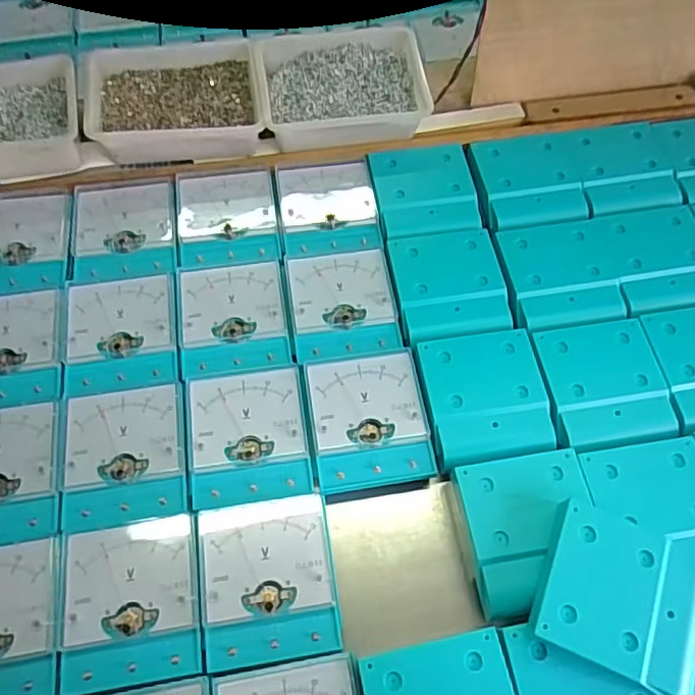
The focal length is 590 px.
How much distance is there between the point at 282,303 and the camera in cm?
54.6

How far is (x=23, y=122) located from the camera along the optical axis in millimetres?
591

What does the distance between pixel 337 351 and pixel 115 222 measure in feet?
0.854

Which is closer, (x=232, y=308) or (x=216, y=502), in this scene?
(x=216, y=502)

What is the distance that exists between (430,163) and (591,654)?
461mm

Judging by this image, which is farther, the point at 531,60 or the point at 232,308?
the point at 531,60

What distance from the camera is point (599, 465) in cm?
47.9

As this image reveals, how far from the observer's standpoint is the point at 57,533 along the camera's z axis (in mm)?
458

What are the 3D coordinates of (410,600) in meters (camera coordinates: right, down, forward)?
(0.050, 0.202, 0.470)

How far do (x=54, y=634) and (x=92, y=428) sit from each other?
6.11 inches

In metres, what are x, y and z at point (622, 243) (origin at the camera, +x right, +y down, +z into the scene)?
(0.267, -0.102, 0.574)

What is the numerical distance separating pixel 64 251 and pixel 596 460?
0.519m

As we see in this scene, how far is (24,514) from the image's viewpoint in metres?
0.464

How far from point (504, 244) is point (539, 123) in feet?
0.545

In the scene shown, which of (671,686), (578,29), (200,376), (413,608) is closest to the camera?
(671,686)

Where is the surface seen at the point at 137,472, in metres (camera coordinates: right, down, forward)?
(-0.171, 0.101, 0.479)

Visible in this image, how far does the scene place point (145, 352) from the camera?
20.80 inches

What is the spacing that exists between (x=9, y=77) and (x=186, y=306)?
1.037 ft

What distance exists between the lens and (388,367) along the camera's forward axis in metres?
0.521

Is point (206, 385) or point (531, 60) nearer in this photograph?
point (206, 385)

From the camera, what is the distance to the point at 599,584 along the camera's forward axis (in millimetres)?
414

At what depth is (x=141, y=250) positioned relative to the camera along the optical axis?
574 millimetres

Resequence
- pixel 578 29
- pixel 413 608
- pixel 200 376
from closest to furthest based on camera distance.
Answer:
pixel 413 608 < pixel 200 376 < pixel 578 29
